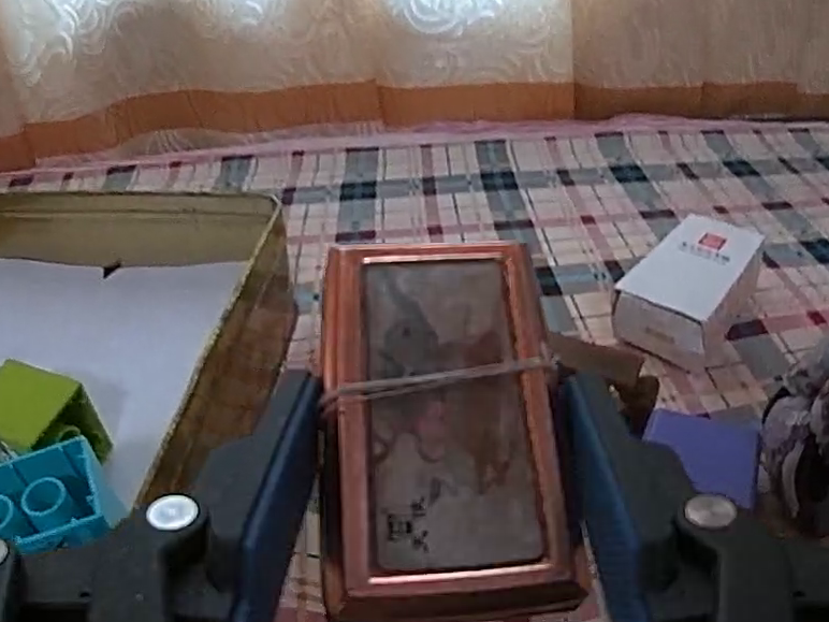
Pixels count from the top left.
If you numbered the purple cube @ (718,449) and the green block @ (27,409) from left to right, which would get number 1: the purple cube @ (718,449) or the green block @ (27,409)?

The green block.

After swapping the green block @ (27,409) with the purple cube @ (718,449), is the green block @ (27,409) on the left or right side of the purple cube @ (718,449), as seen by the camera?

Right.

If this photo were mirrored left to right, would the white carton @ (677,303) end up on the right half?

No.

